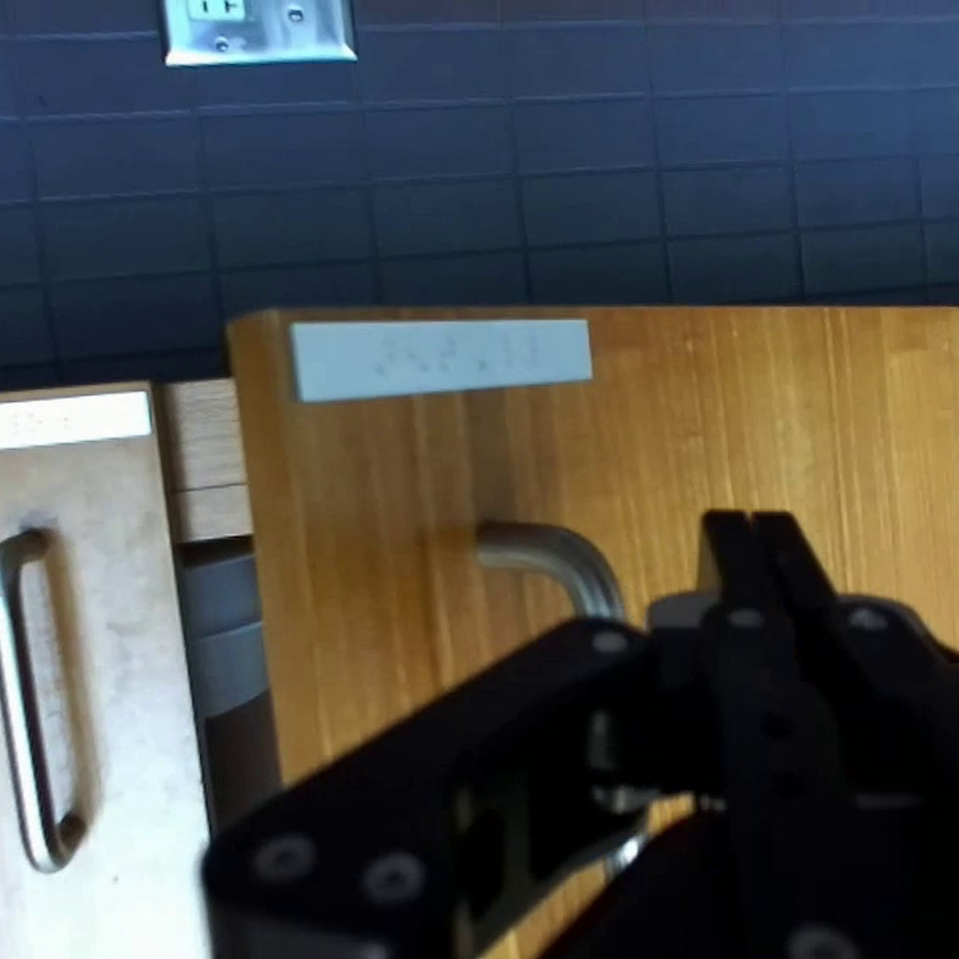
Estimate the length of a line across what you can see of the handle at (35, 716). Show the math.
True size ~ 10.2 cm
Opposite edges: (11, 538), (56, 872)
Size in the image = sqrt((56 - 11)**2 + (872 - 538)**2) = 337 px
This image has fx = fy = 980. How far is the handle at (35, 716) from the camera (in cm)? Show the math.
Depth = focal length * true size / size in the image = 980 * 10.2 / 337 = 29.7 cm
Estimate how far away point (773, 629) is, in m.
0.13
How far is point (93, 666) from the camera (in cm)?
32.3
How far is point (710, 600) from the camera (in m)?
0.15
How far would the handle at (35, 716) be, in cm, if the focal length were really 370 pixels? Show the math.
Depth = focal length * true size / size in the image = 370 * 10.2 / 337 = 11.2 cm
